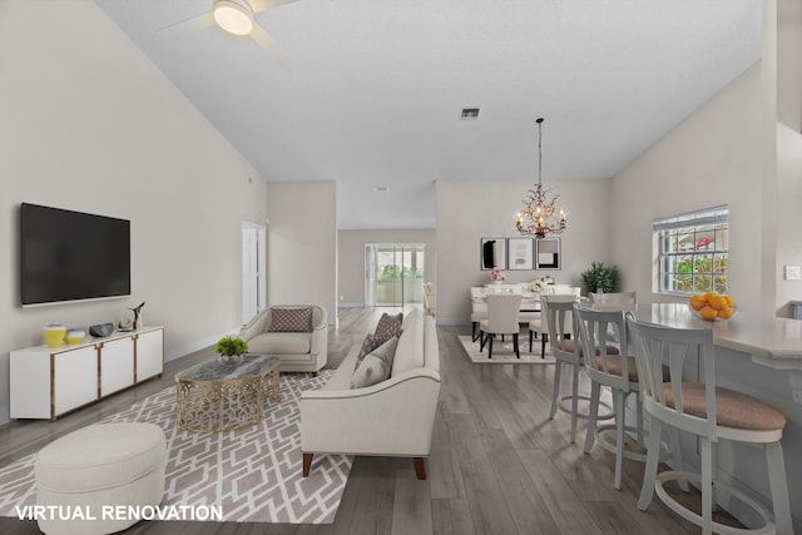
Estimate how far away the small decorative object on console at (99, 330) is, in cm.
338.9
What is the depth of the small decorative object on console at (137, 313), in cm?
384.8
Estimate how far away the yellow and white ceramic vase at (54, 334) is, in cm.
295.1
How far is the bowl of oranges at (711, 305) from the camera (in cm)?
212.7
